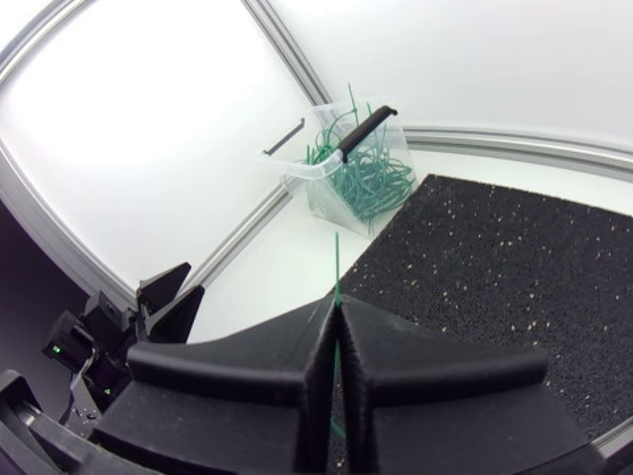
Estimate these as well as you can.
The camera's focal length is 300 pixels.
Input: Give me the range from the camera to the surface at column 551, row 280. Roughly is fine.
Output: Around 26 centimetres.
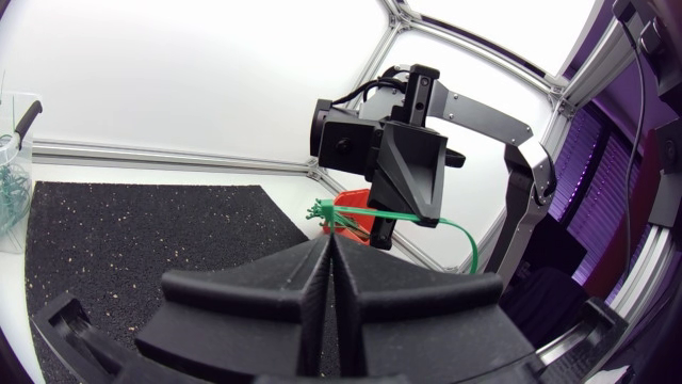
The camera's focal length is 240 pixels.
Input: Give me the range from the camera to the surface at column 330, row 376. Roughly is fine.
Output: Around 26 centimetres.
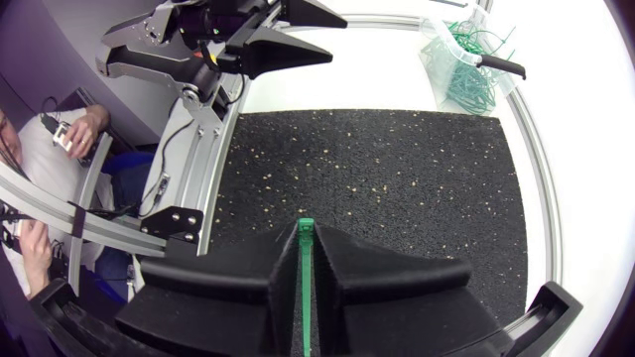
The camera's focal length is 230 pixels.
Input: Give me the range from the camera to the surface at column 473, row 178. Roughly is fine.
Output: Around 32 centimetres.
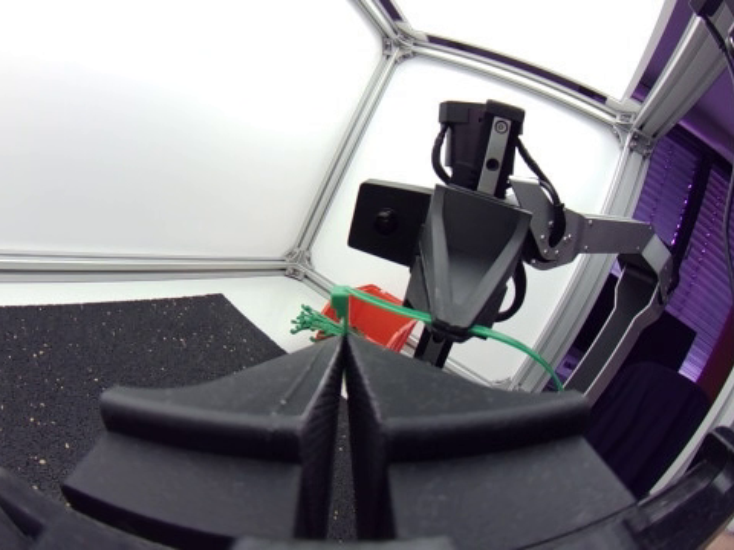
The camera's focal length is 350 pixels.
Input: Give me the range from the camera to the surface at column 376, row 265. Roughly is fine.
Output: Around 94 centimetres.
